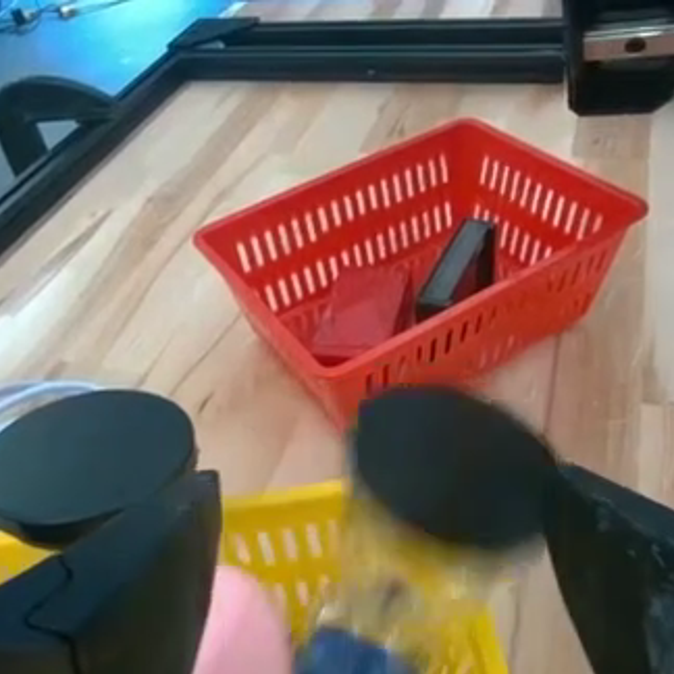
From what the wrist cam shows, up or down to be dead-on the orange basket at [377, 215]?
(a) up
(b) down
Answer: (a)
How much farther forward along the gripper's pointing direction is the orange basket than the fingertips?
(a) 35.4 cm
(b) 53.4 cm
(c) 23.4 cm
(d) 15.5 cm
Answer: (c)
